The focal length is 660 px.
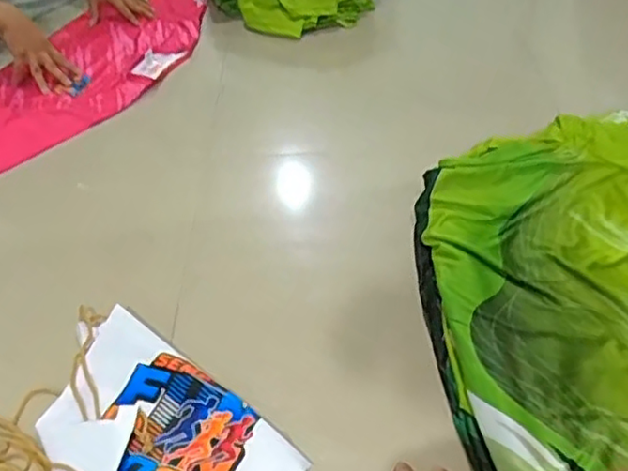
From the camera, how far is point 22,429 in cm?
73.4

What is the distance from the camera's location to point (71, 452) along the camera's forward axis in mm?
686

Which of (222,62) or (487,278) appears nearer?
(487,278)

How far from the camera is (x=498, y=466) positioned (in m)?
0.647

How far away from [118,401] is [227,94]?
2.127 ft

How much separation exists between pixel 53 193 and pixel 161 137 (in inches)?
8.29

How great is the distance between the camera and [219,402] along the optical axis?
0.736 m

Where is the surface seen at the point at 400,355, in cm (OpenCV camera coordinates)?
(10.6, 14.8, 82.5)

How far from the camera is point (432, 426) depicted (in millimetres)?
724

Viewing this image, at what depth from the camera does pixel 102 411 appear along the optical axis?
73.9 centimetres

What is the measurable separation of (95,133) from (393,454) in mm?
729

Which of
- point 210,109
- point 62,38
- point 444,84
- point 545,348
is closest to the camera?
point 545,348

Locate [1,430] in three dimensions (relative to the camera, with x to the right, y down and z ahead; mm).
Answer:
(-354, 220, 734)

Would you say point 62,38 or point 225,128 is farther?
point 62,38

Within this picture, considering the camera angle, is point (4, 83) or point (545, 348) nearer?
point (545, 348)

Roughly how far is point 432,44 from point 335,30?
244mm

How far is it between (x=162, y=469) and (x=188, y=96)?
2.319 feet

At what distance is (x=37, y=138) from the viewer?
45.04 inches

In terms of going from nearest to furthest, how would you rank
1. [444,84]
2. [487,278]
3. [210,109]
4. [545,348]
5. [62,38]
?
[545,348] < [487,278] < [210,109] < [62,38] < [444,84]

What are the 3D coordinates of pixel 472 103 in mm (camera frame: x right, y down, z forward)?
(363, -303, 1543)

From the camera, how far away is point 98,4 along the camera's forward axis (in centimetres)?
142.5

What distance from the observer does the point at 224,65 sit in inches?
49.28

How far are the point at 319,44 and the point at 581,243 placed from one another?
0.757 m
